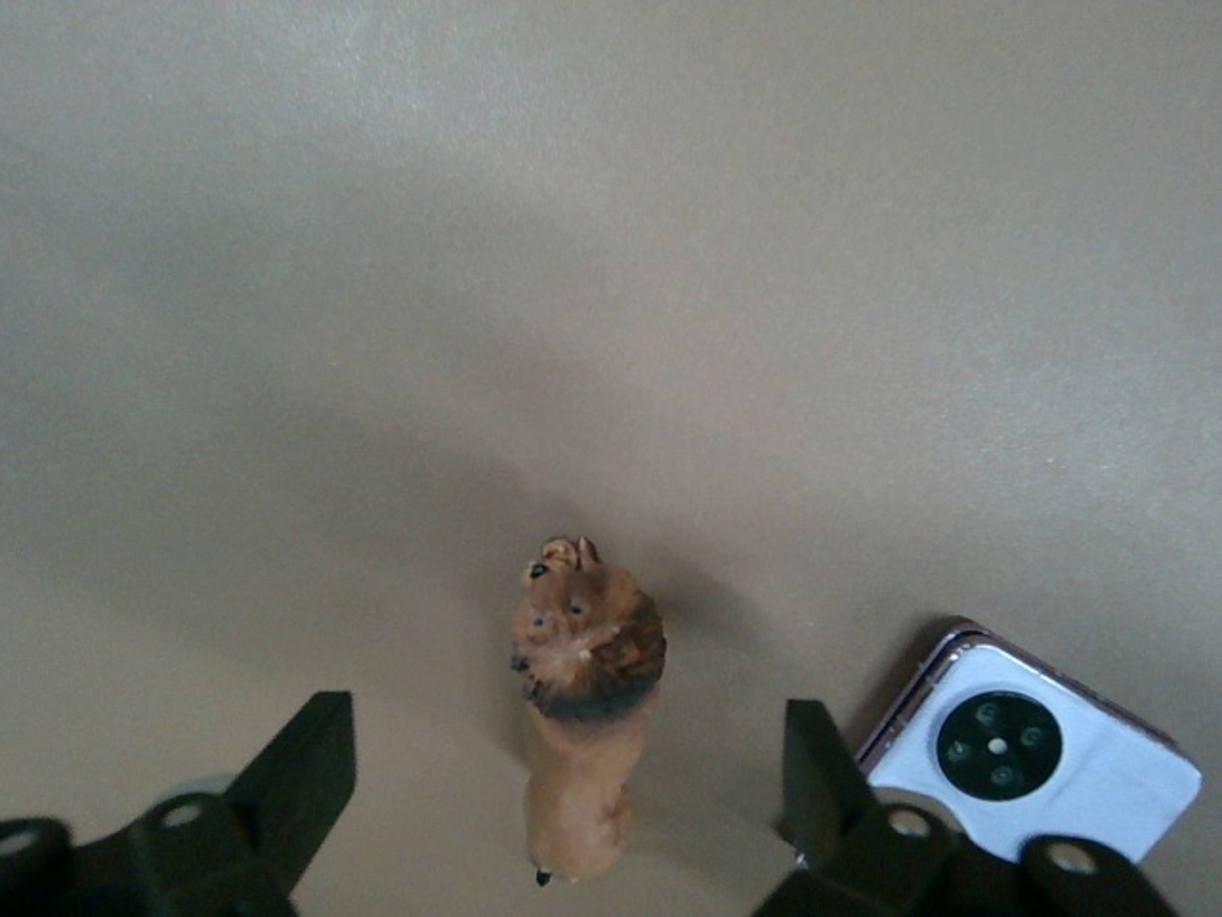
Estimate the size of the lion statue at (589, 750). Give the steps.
Real size: about 8.4 cm
Edge pixels: (589, 539), (589, 877)
Size in pixels = 877 - 539 = 338 px
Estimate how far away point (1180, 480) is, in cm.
18.8
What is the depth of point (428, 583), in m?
0.219
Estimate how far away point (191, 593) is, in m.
0.230
